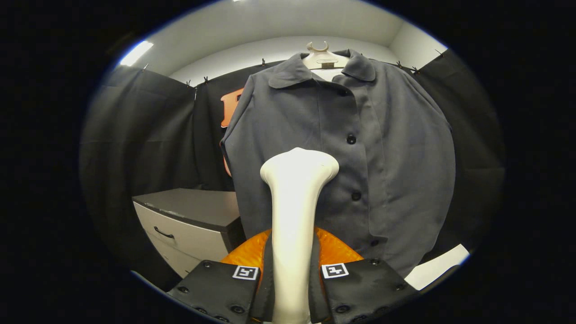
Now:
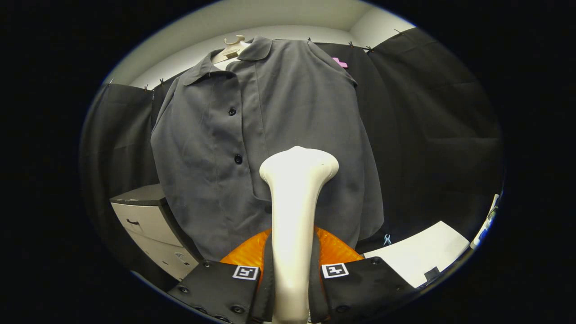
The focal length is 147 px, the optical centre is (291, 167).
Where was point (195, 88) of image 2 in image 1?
[291, 95]
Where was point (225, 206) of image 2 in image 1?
hidden
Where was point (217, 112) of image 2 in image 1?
[331, 136]
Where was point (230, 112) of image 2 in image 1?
[349, 140]
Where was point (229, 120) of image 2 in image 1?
[350, 149]
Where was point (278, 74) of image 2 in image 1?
[391, 105]
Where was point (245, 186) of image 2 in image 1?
[358, 224]
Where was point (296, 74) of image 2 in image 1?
[407, 109]
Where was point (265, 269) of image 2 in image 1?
on the gripper
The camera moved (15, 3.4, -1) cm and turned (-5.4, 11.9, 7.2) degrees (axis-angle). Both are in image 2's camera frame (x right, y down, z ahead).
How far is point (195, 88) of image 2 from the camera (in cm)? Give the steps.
Same point in image 1: (291, 95)
Lens distortion: too large to triangulate
Depth by eye ≈ 23.6 cm
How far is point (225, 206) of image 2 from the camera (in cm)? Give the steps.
Same point in image 1: hidden, so can't triangulate
Depth by eye ≈ 25.0 cm
